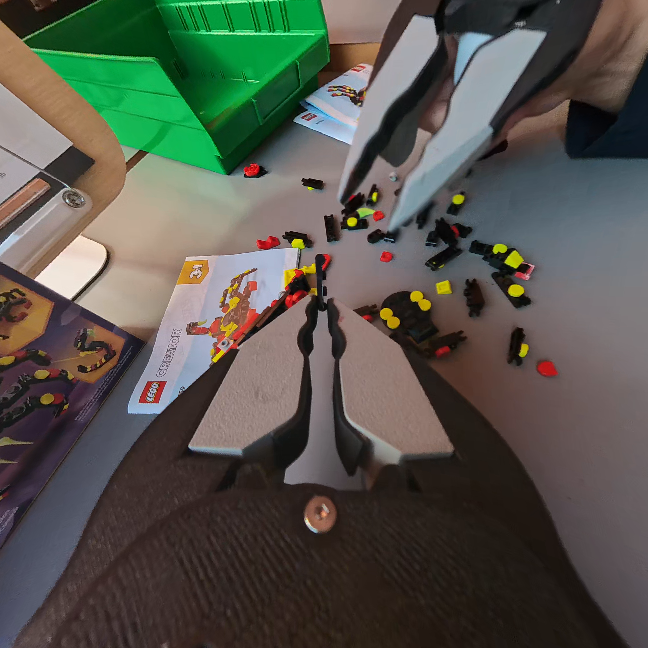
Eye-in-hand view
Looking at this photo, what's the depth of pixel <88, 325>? about 168 mm
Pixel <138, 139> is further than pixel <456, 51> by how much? about 170 mm
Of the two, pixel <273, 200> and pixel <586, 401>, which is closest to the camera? pixel <586, 401>
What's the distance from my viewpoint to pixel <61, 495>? about 165 mm
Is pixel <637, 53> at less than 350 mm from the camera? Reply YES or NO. YES
